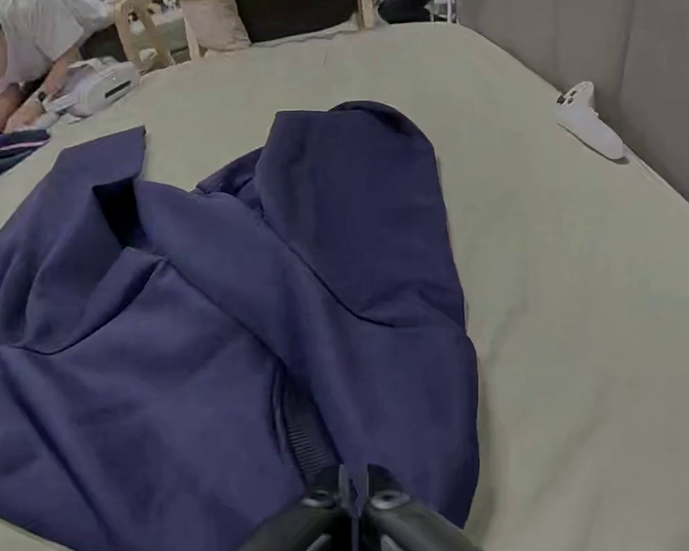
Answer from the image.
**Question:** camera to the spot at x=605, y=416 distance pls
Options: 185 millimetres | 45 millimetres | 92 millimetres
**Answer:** 185 millimetres

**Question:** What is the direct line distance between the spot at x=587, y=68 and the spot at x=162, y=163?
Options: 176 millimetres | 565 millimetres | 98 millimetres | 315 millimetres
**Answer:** 565 millimetres

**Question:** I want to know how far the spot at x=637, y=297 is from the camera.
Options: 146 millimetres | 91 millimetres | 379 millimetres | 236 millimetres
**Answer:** 236 millimetres

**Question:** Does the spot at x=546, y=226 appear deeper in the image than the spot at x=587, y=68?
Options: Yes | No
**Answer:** No

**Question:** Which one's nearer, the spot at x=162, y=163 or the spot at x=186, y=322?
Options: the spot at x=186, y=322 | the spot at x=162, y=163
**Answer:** the spot at x=186, y=322

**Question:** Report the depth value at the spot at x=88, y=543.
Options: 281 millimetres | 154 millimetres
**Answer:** 154 millimetres

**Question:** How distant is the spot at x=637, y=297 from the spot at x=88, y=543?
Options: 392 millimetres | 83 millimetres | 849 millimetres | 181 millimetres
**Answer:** 392 millimetres

